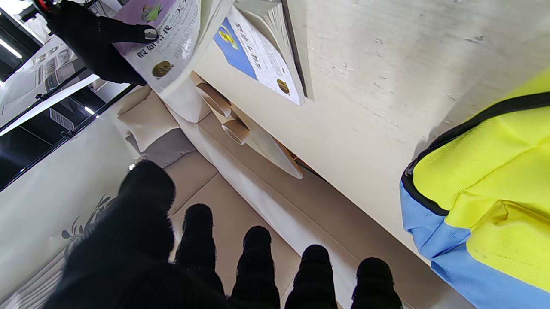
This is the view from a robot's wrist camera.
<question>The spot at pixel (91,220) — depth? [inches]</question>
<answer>The spot at pixel (91,220) sits about 29.0 in away.</answer>
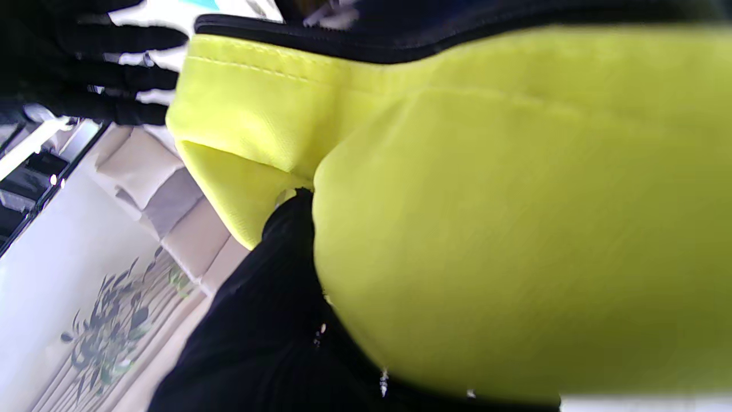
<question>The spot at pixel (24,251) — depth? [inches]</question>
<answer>The spot at pixel (24,251) sits about 32.8 in away.</answer>
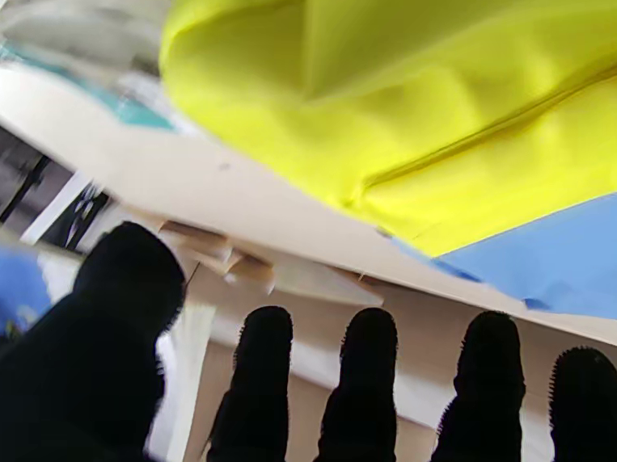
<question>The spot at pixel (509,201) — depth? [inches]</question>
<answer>The spot at pixel (509,201) sits about 7.6 in away.</answer>
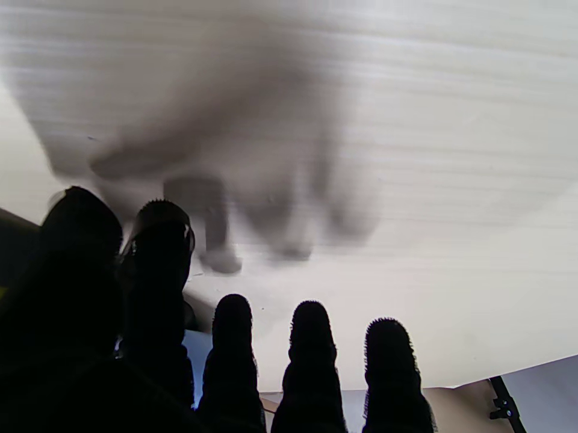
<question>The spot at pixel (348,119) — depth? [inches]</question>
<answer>The spot at pixel (348,119) sits about 4.0 in away.</answer>
